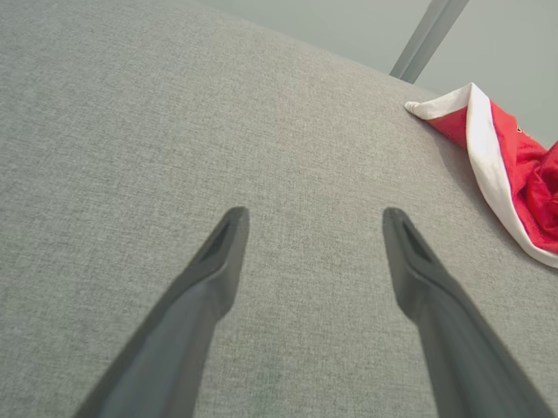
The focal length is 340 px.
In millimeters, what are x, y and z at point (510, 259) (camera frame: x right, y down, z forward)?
(183, 40, 248)

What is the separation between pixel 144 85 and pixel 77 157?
82 mm

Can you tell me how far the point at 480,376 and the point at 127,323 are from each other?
14.4 centimetres

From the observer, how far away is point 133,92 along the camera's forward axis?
23.9 centimetres

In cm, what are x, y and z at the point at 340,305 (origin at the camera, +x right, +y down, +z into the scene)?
(3.5, 5.4, 18.7)

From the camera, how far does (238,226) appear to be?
9.6cm

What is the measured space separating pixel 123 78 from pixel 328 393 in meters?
0.244

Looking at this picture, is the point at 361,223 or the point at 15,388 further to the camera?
the point at 361,223

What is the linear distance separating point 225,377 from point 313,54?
1.174ft

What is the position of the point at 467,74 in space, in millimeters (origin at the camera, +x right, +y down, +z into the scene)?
(439, -316, 729)

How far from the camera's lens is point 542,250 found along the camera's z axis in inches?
9.81

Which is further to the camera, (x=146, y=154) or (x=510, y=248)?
(x=510, y=248)

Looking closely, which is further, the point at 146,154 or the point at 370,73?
the point at 370,73

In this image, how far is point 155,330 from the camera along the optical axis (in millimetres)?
67

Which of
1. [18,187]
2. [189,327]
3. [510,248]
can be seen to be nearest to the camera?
[189,327]

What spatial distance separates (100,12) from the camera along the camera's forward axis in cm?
29.8

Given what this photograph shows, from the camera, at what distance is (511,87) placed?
740 millimetres

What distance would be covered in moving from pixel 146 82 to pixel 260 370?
212 millimetres

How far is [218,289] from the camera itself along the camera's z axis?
81 millimetres

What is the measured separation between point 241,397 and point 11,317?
0.336 feet

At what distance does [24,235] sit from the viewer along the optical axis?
6.38 inches

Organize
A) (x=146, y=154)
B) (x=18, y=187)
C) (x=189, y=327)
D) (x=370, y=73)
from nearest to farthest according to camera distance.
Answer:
1. (x=189, y=327)
2. (x=18, y=187)
3. (x=146, y=154)
4. (x=370, y=73)

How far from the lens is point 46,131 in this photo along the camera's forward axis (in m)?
0.198
